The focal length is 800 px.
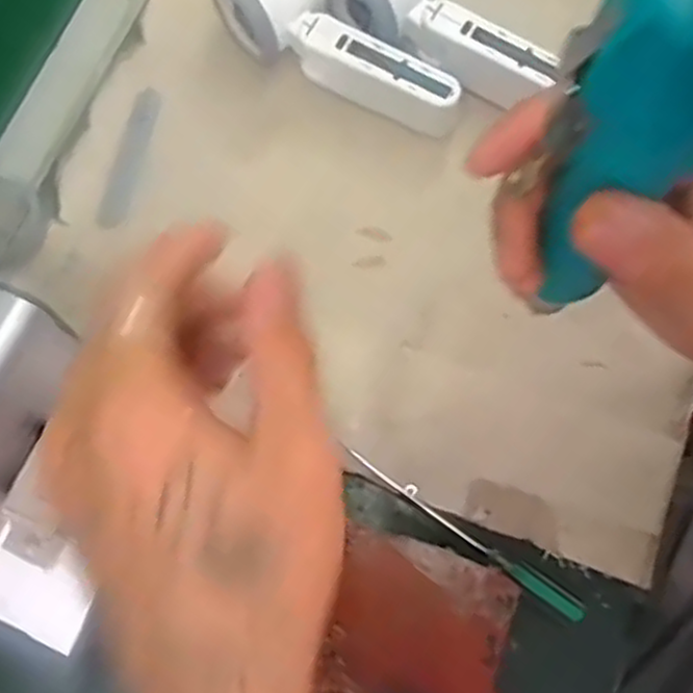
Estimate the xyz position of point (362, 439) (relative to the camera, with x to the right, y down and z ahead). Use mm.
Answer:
(9, 50, 434)

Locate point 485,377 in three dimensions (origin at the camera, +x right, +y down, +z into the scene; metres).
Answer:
(0.078, 0.017, 0.447)

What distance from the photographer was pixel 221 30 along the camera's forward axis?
0.525 meters

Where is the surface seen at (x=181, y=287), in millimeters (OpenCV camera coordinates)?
(-49, -18, 240)

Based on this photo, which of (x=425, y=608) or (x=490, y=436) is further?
(x=490, y=436)

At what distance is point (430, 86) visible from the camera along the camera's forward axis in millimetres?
465

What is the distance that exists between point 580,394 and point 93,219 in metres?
0.305

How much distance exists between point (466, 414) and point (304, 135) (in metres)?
0.206

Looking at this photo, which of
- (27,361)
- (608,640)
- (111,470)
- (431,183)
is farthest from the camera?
(431,183)

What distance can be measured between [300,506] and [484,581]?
178mm

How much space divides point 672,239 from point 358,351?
0.778 ft

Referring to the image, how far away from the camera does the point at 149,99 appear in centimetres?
51.3

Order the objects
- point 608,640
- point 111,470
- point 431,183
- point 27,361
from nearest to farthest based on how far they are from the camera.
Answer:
point 111,470, point 27,361, point 608,640, point 431,183

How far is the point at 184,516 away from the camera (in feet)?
0.686

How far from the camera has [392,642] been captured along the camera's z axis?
37.1 cm

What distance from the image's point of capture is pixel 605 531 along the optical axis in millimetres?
419

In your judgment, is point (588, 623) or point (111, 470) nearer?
point (111, 470)

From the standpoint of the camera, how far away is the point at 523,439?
1.435 ft

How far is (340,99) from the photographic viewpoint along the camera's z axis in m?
0.505

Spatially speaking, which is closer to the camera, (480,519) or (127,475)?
(127,475)

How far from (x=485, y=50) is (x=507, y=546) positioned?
0.915 feet

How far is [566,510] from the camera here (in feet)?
1.389

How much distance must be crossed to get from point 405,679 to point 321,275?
22.6cm
